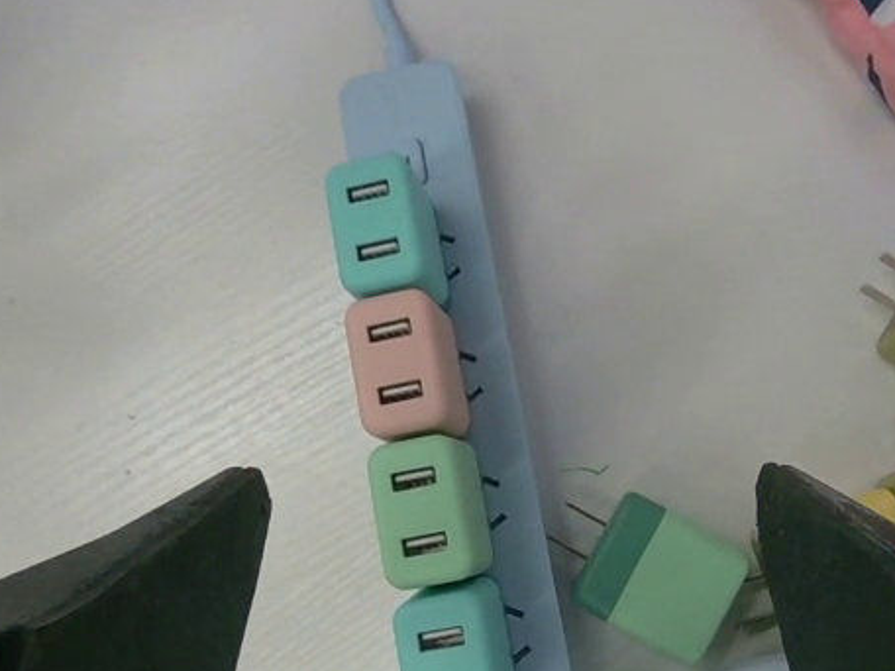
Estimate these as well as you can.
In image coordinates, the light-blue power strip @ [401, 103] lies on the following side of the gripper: left.
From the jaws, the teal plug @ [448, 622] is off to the left as seen in the photo.
